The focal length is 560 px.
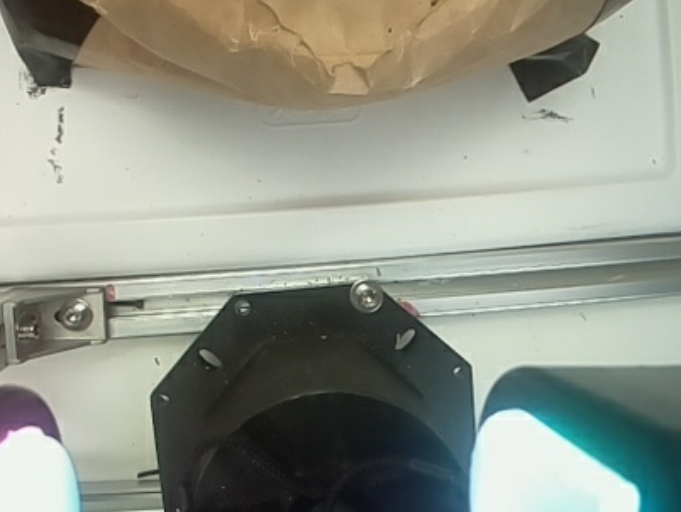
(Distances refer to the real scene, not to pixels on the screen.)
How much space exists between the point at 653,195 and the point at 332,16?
17.7 centimetres

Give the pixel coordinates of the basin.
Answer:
(297, 29)

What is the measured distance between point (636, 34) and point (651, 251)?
10.6 centimetres

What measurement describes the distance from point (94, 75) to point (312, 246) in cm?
13.8

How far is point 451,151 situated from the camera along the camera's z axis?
276mm

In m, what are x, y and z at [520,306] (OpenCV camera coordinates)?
(0.086, 0.024, 0.283)

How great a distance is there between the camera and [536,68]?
0.267m

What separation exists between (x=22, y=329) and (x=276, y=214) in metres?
0.137

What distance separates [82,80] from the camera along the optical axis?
0.846 ft

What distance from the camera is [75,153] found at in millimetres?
259

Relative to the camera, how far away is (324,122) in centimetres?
26.9

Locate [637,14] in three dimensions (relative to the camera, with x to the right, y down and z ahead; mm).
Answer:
(148, -118, 281)

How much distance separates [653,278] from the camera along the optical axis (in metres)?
0.287

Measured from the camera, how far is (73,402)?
26.6 centimetres

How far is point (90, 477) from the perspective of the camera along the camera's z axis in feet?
0.878

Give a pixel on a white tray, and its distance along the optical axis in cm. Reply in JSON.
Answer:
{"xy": [297, 182], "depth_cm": 27.0}

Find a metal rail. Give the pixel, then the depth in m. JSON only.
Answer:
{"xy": [451, 285], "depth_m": 0.279}
